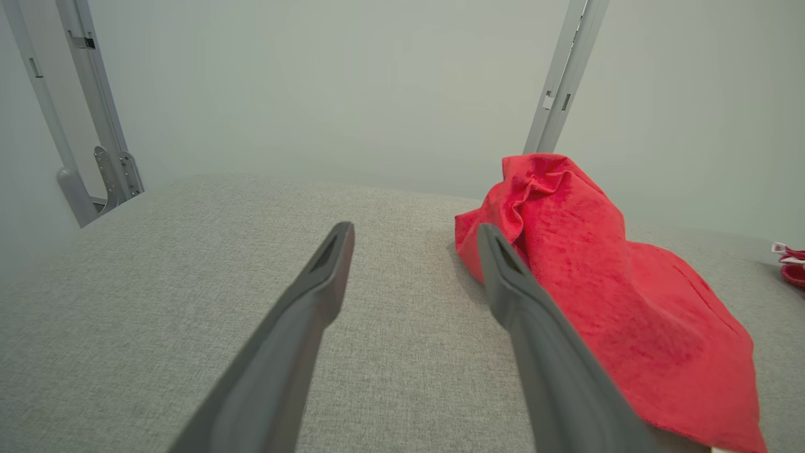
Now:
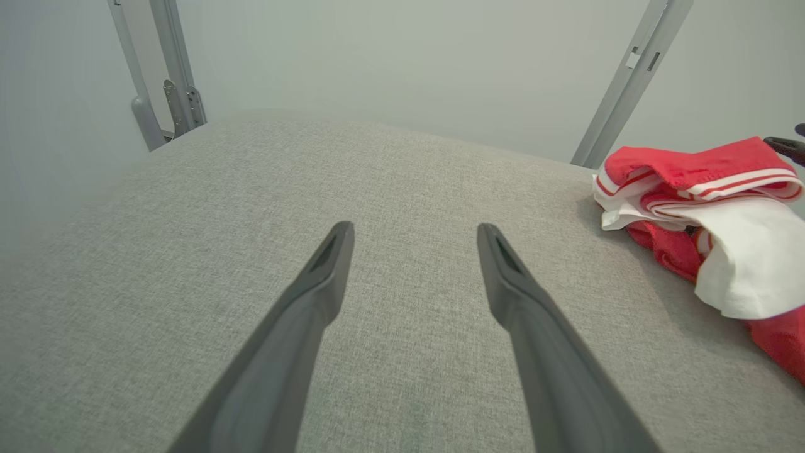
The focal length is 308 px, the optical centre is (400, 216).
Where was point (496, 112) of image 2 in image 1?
[435, 156]
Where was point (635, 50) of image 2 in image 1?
[549, 93]
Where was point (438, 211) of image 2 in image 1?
[372, 271]
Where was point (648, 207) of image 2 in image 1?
moved
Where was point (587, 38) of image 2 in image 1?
[505, 86]
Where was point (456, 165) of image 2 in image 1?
[391, 220]
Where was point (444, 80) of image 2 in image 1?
[382, 131]
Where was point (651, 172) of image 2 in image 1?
moved
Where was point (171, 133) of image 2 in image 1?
[103, 200]
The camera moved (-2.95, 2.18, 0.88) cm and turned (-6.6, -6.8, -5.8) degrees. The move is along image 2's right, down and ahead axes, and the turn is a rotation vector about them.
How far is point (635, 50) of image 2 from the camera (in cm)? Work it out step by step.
Same point in image 1: (549, 93)
Lens distortion: too large to triangulate
Depth ≈ 56.2 cm
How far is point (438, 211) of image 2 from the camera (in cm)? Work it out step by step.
Same point in image 1: (372, 271)
Lens distortion: small
Corrected for the turn = (372, 271) rotated by (6.6, 6.8, 5.8) degrees = (405, 234)
Parallax in x = 405 - 438 = -33 px
Pixels from centre = 405 - 400 = 5 px
Depth = (focal length * move right - pixels from centre * move ahead) / parallax = (308 * (-2.95) - 5 * 0.88) / (-33) = (-908.6 - 4.4) / (-33) = -913 / (-33) = 27.7 cm
